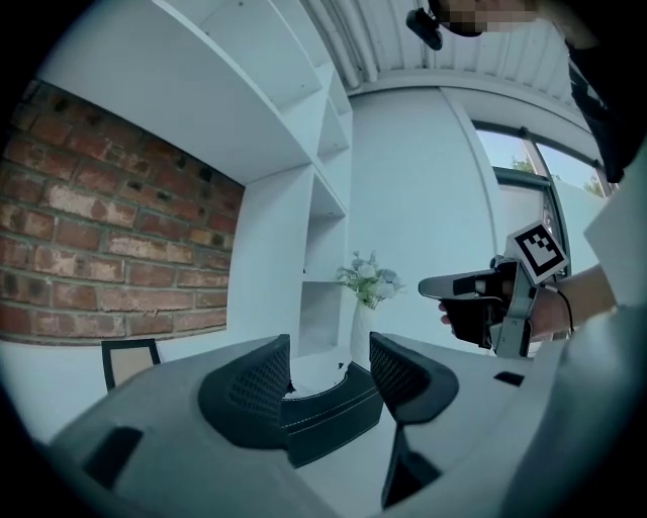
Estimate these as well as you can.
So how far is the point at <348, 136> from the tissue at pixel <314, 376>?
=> 86.7 cm
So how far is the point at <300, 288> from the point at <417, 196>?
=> 73.9 cm
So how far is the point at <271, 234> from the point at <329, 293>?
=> 29.3 cm
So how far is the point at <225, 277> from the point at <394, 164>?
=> 95.4 cm
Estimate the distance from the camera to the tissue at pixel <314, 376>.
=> 19.0 cm
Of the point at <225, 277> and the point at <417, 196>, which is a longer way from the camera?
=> the point at <417, 196>
